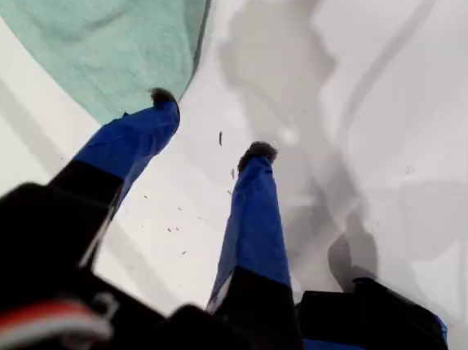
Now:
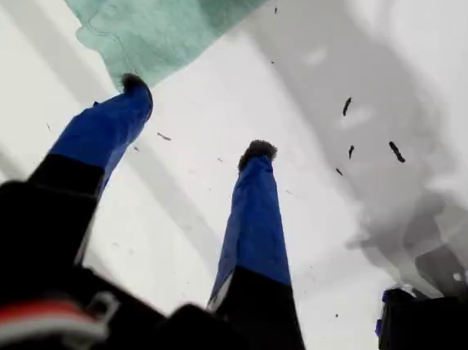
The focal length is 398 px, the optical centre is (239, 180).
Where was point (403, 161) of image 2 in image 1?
hidden
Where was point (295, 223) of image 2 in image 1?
[199, 235]
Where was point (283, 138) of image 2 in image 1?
[177, 161]
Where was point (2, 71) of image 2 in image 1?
out of view
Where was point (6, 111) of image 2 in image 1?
out of view
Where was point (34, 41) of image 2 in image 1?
[0, 114]
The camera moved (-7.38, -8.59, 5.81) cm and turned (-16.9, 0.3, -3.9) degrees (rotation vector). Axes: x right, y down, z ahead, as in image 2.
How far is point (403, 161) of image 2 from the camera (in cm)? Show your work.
Match in image 1: hidden, so can't triangulate
Estimated depth ≈ 22.1 cm
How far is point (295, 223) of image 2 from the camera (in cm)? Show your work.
Match in image 1: (199, 235)
Lens distortion: small
Corrected for the turn = (199, 235) rotated by (16.9, -0.3, 3.9) degrees = (197, 114)
Parallax in y = 114 − 223 = -109 px
Pixels from centre = 114 − 180 = -66 px
Depth = (focal length × move down − pixels from centre × move ahead) / parallax = (398 × (-8.59) − (-66) × 5.81) / (-109) = (-3418.82 − (-383.46)) / (-109) = -3035.36 / (-109) = 27.8 cm
